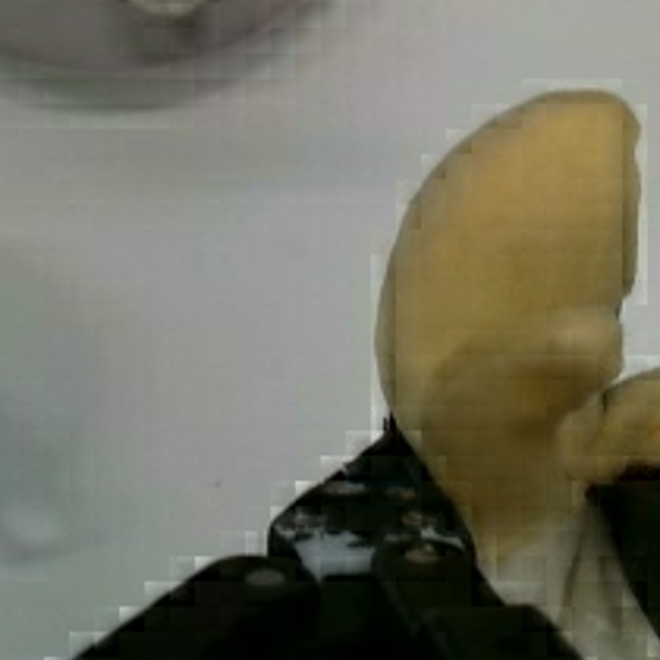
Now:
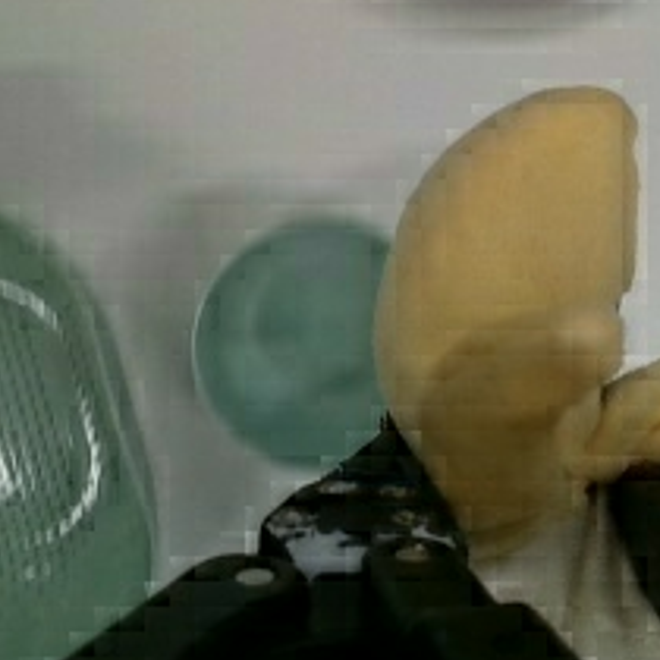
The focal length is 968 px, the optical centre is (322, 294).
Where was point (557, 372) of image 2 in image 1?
moved
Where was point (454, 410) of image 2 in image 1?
moved
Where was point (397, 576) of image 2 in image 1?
on the gripper
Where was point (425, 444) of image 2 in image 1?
on the gripper
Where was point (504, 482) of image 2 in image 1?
moved
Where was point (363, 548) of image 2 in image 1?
on the gripper
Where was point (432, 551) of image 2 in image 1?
on the gripper
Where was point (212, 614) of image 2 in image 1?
on the gripper
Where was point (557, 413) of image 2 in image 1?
moved
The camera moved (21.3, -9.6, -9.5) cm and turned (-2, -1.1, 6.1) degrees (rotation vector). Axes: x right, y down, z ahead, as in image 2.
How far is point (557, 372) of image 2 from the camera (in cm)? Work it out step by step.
Same point in image 1: it moved, so can't triangulate
Depth by eye ≈ 15.7 cm
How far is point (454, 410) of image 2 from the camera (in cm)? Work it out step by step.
Same point in image 1: it moved, so can't triangulate
Depth by eye ≈ 16.0 cm
